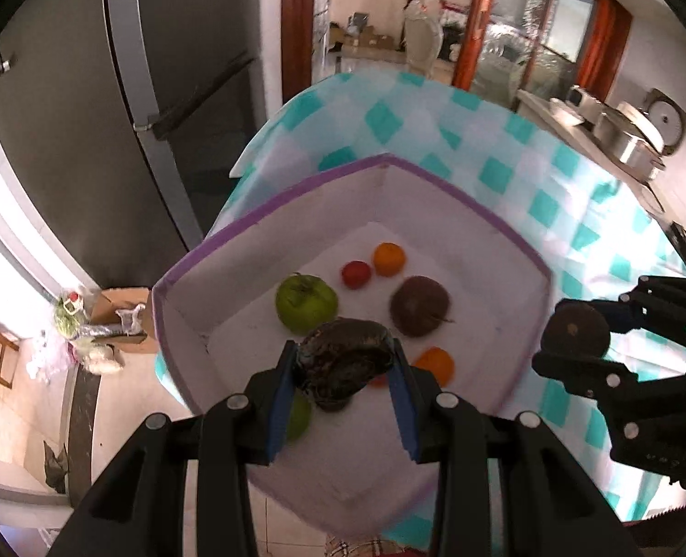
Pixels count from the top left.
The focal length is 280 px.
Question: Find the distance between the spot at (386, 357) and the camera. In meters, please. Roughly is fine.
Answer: Around 0.10 meters.

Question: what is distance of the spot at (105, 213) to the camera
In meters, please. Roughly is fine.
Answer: Somewhere near 0.53 meters.

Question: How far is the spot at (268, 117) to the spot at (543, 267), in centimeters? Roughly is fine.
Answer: approx 122 centimeters

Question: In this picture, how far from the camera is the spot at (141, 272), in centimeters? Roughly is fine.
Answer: Depth: 77 centimeters.

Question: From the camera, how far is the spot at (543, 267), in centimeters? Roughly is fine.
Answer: 25 centimeters from the camera.

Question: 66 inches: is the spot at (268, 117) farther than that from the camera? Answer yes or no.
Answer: No

